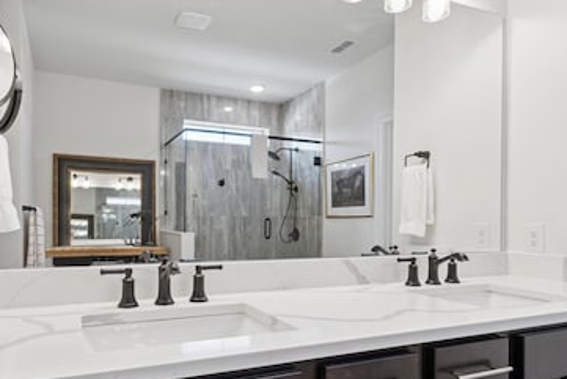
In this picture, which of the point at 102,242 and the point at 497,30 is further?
the point at 497,30

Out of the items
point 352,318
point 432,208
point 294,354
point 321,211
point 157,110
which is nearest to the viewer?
point 294,354

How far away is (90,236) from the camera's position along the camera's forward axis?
1246 millimetres

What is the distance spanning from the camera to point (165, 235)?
4.41 feet

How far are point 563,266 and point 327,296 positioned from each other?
111 centimetres

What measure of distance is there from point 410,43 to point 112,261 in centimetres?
155

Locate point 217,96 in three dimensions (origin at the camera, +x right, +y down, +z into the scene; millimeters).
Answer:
(-246, -326, 1513)

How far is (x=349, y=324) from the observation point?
3.41ft

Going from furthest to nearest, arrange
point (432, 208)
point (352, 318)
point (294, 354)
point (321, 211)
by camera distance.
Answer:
point (432, 208) > point (321, 211) > point (352, 318) > point (294, 354)

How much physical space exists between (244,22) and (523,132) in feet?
4.55

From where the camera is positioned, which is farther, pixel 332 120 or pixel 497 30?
pixel 497 30

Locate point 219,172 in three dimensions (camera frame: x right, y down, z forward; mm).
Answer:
(-238, -57, 1486)

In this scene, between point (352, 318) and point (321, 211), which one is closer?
point (352, 318)

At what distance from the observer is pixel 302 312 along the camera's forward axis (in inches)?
46.5

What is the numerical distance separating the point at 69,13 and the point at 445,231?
1732 millimetres

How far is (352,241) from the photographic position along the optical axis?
1745mm

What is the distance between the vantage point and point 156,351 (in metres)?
0.77

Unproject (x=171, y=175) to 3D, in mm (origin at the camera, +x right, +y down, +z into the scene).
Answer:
(-382, -44, 1384)

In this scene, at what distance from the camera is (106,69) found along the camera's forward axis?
53.1 inches

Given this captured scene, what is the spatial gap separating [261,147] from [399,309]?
0.73m

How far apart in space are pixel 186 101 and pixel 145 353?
0.94 m

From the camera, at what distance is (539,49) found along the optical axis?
207 cm

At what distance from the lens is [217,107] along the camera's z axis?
1511 mm
